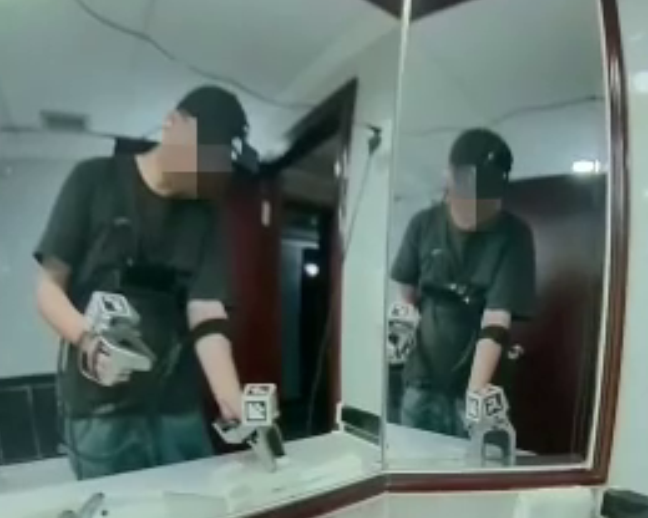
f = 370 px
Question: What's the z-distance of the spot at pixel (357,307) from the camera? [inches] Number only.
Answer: 43.8

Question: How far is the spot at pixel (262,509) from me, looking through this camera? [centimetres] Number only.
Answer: 40.4

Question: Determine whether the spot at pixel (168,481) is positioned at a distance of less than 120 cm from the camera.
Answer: yes

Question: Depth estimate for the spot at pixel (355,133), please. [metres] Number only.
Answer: 1.247

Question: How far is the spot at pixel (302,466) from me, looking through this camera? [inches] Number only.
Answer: 33.5

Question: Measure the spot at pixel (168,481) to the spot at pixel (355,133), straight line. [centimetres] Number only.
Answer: 110.0

